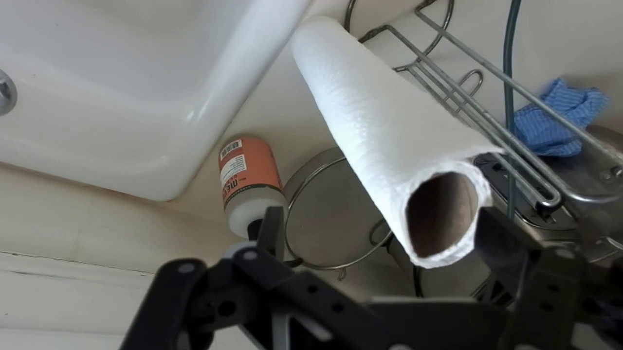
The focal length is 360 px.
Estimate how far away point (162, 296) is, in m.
0.09
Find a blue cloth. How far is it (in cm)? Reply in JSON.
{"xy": [578, 103], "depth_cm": 49.9}
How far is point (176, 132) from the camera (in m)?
0.39
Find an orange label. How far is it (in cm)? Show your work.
Position in the image: (247, 166)
Edges: (220, 174), (274, 160)
Span in the image = sqrt((274 - 220)^2 + (174 - 160)^2) = 56 px
Actual span: about 6.2 cm
Distance = focal length * actual span / span in the image = 360 * 6.2 / 56 = 39.9 cm
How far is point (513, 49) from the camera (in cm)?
46.0
